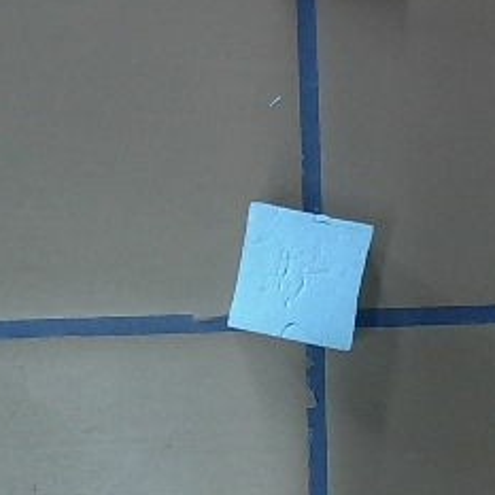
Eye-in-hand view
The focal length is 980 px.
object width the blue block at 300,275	5.7 cm
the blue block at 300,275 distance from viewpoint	46.1 cm
